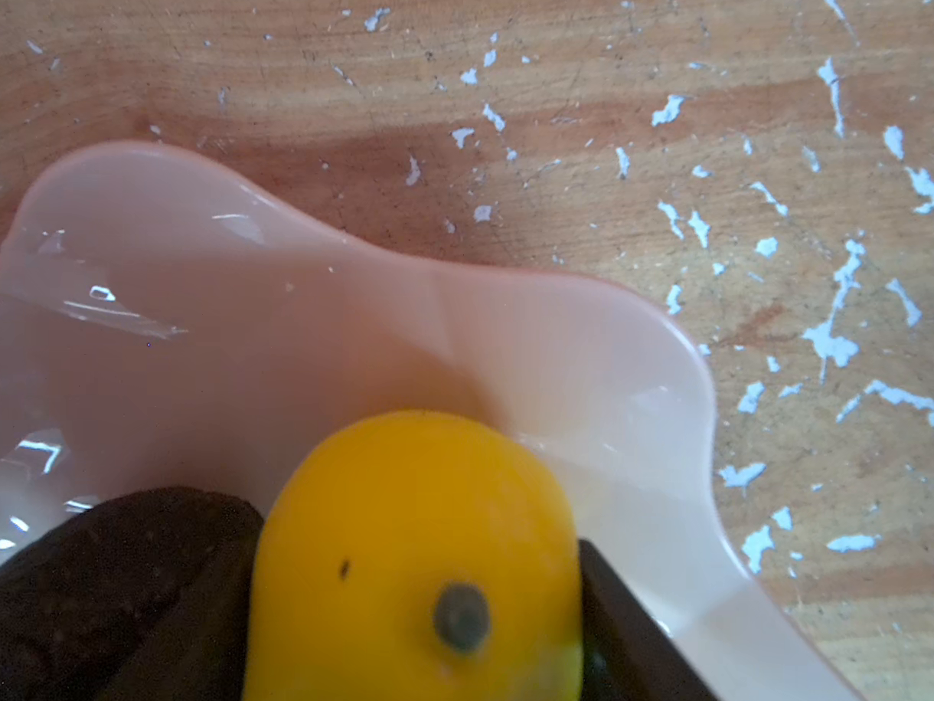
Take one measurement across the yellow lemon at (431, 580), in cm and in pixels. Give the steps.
Actual span ≈ 5.1 cm
Edge pixels: (252, 580), (580, 580)
Apparent span = 580 − 252 = 328 px
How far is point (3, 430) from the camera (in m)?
0.120
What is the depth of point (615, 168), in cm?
16.0
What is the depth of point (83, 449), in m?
0.127
